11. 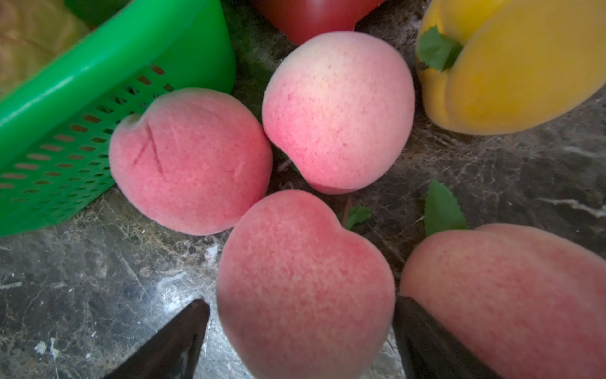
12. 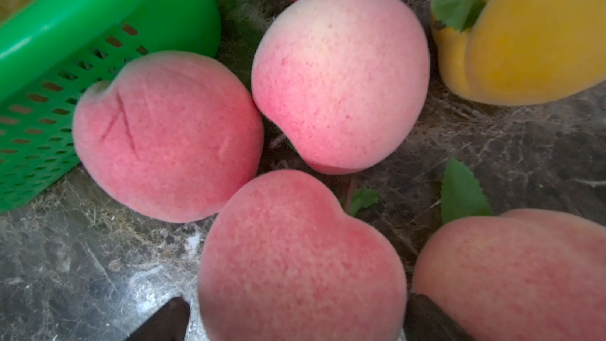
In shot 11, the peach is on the left.
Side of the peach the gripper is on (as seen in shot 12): right
